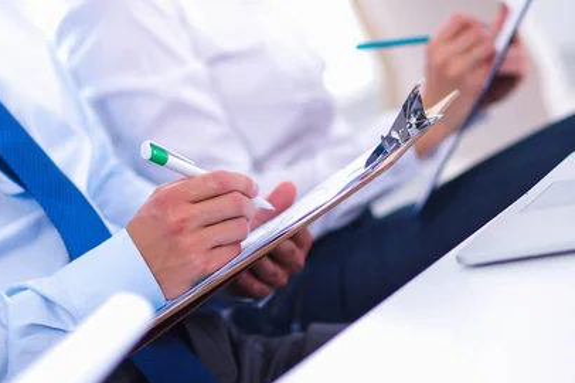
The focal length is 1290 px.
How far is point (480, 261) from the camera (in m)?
0.867
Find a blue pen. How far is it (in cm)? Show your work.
Location: (394, 43)
Opposite edges: (357, 47), (429, 39)
Apparent span = √((429 - 357)² + (47 - 39)²) = 72 px
Real span ≈ 8.2 cm
Depth = focal length × real span / apparent span = 1290 × 8.2 / 72 = 146.9 cm
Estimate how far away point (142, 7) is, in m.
1.508
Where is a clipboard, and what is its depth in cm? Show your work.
Location: (268, 243)
Opposite edges: (132, 351), (458, 92)
Apparent span = √((458 - 132)² + (351 - 92)²) = 416 px
Real span ≈ 30.9 cm
Depth = focal length × real span / apparent span = 1290 × 30.9 / 416 = 95.8 cm
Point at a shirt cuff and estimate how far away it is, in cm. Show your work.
Location: (109, 275)
Opposite edges: (58, 284), (149, 268)
Apparent span = √((149 - 58)² + (284 - 268)²) = 92 px
Real span ≈ 7.4 cm
Depth = focal length × real span / apparent span = 1290 × 7.4 / 92 = 103.8 cm
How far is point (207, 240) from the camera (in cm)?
101.4
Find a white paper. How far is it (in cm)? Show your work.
Location: (289, 217)
Opposite edges: (159, 311), (374, 146)
Apparent span = √((374 - 159)² + (311 - 146)²) = 271 px
Real span ≈ 20.1 cm
Depth = focal length × real span / apparent span = 1290 × 20.1 / 271 = 95.7 cm
